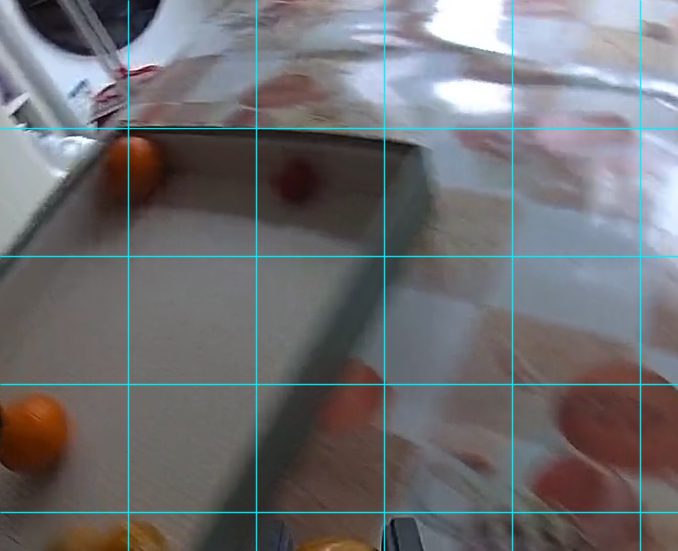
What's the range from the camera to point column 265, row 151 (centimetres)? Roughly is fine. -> 31 centimetres.
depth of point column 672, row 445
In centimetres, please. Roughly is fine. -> 18 centimetres.
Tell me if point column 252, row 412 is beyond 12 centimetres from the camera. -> Yes.
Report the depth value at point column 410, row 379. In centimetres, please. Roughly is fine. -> 23 centimetres.
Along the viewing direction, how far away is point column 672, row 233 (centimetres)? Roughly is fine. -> 24 centimetres.
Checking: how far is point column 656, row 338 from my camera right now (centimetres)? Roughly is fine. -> 21 centimetres.
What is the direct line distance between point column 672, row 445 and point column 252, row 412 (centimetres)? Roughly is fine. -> 16 centimetres.
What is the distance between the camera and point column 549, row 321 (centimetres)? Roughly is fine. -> 22 centimetres.
